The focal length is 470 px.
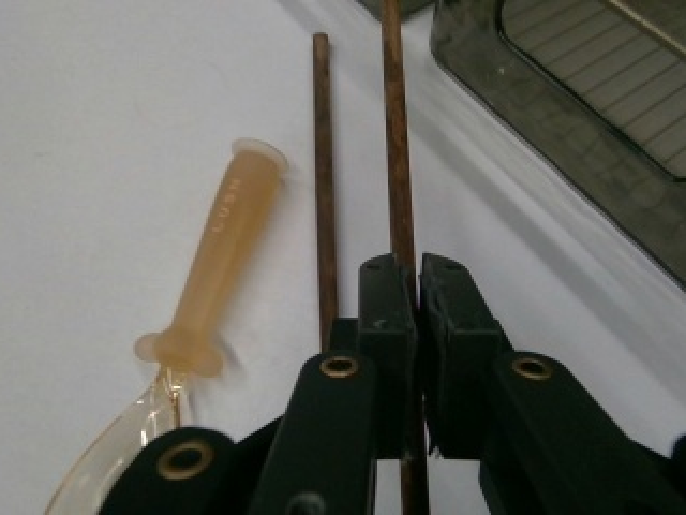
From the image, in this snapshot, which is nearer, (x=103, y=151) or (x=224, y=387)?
(x=224, y=387)

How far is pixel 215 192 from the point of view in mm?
174

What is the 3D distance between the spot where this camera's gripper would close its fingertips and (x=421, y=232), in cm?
5.4

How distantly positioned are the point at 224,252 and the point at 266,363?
37 mm

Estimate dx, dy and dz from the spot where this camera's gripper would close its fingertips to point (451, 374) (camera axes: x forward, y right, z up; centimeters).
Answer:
(-3.9, 0.4, -1.2)

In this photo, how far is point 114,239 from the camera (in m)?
0.168

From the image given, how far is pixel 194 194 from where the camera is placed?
6.85 inches

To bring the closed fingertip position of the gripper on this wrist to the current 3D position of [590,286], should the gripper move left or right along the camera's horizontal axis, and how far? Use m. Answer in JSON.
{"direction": "right", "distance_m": 0.067}

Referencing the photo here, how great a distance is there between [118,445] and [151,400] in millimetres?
14

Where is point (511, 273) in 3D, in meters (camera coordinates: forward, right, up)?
(0.152, 0.056, -0.005)

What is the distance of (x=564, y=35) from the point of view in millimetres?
199

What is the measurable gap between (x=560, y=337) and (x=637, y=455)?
0.317ft

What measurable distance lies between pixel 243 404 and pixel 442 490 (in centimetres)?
6.2

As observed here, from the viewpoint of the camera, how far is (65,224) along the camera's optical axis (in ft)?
0.564

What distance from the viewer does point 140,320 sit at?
0.502 feet

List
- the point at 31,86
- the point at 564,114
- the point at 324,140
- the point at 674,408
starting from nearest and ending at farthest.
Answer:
1. the point at 674,408
2. the point at 564,114
3. the point at 324,140
4. the point at 31,86

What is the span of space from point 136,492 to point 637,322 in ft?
0.476

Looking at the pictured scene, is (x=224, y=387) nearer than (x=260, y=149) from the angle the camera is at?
Yes

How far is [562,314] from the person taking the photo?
0.144 meters

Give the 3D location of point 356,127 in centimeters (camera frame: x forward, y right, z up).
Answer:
(18.4, 0.6, 5.1)

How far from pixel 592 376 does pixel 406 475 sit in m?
0.080

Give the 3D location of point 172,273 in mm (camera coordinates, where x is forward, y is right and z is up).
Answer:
(160, -57, -5)

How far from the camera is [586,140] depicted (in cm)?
14.7

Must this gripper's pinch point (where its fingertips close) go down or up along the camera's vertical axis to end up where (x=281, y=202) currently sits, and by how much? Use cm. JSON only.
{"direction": "up", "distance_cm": 2.6}

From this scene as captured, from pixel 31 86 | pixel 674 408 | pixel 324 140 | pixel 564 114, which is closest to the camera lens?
pixel 674 408

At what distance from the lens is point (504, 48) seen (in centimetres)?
15.7
